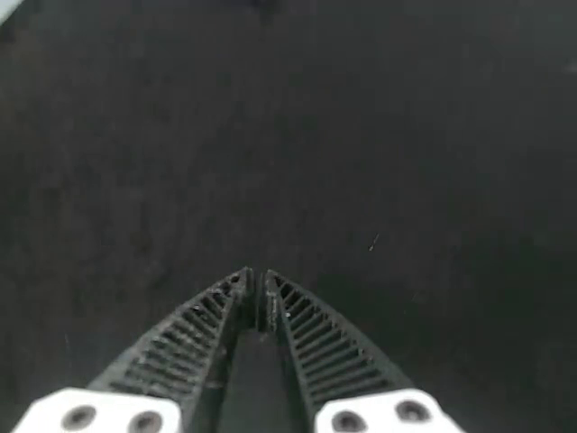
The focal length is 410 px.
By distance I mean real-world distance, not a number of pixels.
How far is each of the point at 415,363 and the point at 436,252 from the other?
5.4 centimetres

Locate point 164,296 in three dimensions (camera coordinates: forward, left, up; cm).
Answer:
(18.5, 5.4, -3.8)

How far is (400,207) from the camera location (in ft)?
0.685

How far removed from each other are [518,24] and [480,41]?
1.20 inches

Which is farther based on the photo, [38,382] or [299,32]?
[299,32]

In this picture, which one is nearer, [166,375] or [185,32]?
[166,375]

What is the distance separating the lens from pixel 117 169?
203 millimetres

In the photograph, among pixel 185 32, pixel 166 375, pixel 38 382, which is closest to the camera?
pixel 166 375

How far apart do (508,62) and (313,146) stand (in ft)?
0.440

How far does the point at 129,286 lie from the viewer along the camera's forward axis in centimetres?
18.5

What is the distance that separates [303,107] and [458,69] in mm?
97

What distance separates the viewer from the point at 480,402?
0.181 meters

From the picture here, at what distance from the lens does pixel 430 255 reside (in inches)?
7.92

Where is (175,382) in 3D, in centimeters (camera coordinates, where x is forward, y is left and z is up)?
(8.7, 2.3, -3.6)

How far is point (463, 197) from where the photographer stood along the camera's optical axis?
8.41 inches

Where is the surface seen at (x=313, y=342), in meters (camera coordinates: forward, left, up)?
(0.100, -0.007, -0.032)

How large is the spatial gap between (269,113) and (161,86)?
0.196 feet

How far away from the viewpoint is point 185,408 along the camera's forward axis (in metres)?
0.080

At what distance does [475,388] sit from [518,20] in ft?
0.727

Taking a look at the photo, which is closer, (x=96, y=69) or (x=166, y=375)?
(x=166, y=375)

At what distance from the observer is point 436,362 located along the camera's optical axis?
185 mm

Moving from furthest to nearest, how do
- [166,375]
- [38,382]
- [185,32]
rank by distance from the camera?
[185,32] > [38,382] > [166,375]

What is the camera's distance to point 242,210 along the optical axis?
201 millimetres
